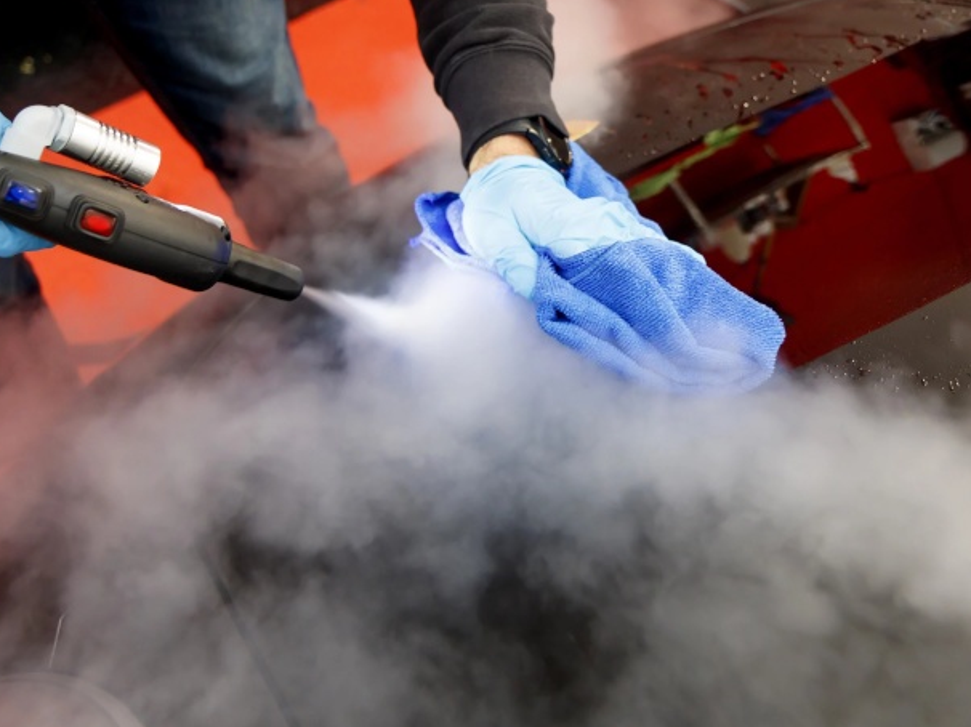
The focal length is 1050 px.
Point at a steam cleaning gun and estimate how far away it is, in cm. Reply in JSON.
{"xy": [108, 205], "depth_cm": 65.6}
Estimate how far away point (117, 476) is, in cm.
72.2
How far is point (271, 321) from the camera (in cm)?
79.3
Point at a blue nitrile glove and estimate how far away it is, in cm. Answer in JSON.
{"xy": [537, 220], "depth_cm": 74.9}
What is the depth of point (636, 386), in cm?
69.8
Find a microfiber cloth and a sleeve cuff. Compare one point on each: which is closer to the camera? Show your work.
Microfiber cloth: at (635, 301), depth ≈ 68.7 cm
Sleeve cuff: at (499, 93), depth ≈ 82.2 cm
Depths: 68.7 < 82.2
Closer to the camera: microfiber cloth
